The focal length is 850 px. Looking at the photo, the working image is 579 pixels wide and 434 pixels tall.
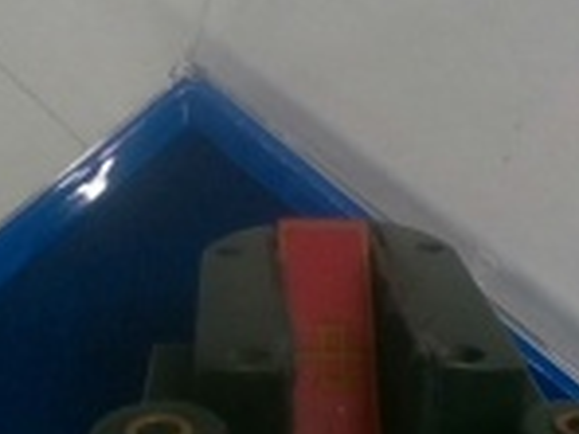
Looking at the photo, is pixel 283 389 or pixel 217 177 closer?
pixel 283 389

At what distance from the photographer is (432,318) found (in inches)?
3.34

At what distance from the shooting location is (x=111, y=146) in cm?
15.6

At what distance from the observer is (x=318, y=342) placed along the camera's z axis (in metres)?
0.098

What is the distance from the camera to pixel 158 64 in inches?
7.30

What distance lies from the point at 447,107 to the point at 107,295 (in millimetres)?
83

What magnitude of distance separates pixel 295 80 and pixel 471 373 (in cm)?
11.8

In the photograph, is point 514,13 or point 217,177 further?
point 514,13

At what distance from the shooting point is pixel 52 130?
0.177m

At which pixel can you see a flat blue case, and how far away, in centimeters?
[64, 338], 13.9 centimeters

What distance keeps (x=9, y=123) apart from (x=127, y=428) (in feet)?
0.398

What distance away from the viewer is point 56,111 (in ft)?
0.588

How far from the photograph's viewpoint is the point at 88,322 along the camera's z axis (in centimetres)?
14.1

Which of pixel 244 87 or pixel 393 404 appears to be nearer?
pixel 393 404

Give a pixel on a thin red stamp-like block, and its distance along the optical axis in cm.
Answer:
(330,369), 9.6 cm

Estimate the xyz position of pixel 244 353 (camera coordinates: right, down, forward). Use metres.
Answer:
(-0.004, 0.013, 0.081)

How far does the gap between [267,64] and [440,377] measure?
0.121 m

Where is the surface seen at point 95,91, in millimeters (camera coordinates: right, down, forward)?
(-42, -27, 182)

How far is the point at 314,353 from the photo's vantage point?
9.7 centimetres
